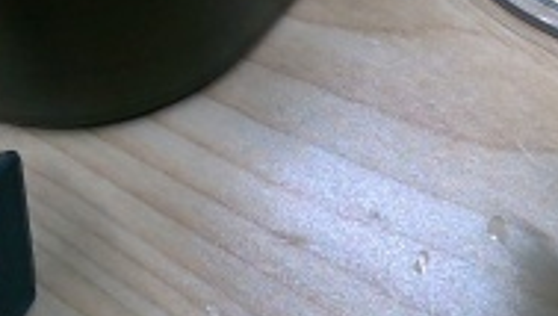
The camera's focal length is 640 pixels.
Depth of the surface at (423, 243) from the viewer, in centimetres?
12.5 centimetres

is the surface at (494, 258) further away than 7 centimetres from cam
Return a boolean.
True

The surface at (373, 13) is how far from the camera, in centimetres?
15.0 centimetres

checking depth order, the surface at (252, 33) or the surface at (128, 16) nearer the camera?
The surface at (128, 16)

